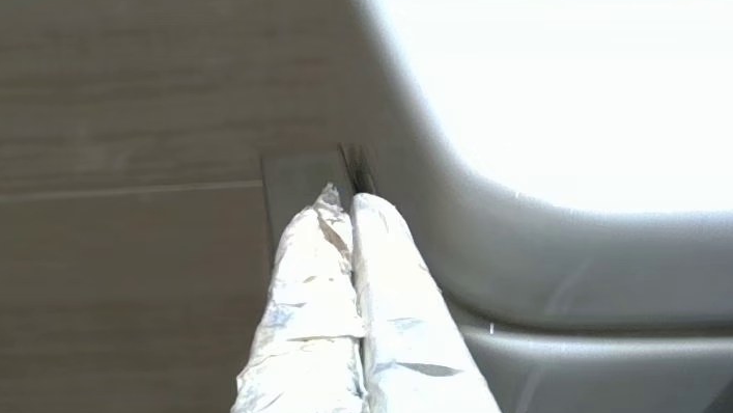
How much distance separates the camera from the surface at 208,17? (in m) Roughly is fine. 0.40m
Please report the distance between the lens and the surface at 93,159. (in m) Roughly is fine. 0.43m
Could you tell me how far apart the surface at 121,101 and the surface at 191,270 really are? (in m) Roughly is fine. 0.14m
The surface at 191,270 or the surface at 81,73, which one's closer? the surface at 81,73
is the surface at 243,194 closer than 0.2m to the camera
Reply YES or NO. NO
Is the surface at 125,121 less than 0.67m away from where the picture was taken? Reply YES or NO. YES
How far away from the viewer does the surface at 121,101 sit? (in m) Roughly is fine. 0.41m
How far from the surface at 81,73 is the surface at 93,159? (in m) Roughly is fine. 0.06m
